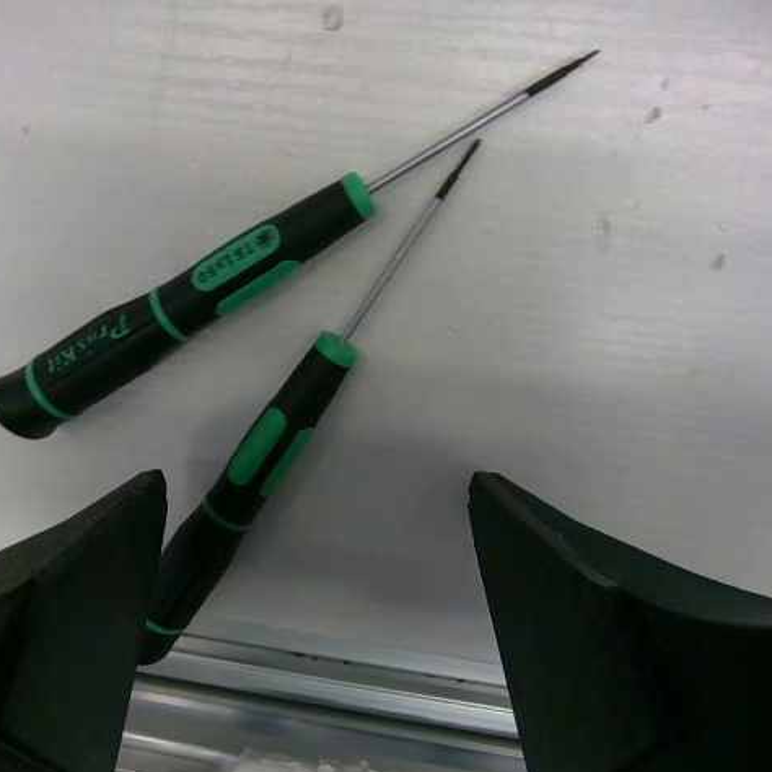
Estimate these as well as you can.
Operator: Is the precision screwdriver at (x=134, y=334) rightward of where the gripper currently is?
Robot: no
